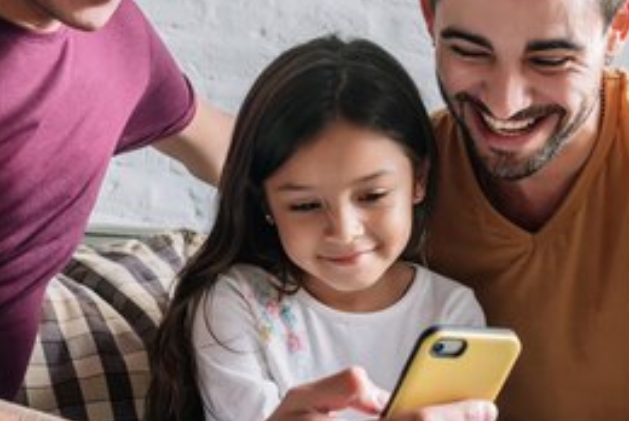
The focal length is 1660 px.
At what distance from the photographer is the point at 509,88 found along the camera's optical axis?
5.34 ft

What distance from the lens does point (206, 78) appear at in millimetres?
2429

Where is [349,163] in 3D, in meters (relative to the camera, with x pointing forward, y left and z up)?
(1.68, -0.04, 0.05)

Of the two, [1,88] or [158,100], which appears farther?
[158,100]

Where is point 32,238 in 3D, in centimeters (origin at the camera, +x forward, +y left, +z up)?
(164, 27, -3)

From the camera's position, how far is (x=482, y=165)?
1.78m

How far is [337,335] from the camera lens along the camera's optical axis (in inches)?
67.4

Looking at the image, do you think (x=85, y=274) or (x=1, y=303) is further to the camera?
(x=85, y=274)

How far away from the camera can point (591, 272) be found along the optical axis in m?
1.71

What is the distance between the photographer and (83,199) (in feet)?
5.59

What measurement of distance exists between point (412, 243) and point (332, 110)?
177 millimetres

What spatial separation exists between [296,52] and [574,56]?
0.99 ft

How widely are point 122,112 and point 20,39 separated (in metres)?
0.19

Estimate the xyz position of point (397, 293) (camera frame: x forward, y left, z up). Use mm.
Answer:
(1728, -87, -87)

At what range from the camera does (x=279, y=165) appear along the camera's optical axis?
1706 millimetres

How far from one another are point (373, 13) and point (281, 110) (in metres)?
0.87

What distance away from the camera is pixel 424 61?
2.58 m

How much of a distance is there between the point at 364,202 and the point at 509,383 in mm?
247

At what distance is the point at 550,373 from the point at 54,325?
54 cm

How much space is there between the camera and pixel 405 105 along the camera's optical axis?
1737 millimetres
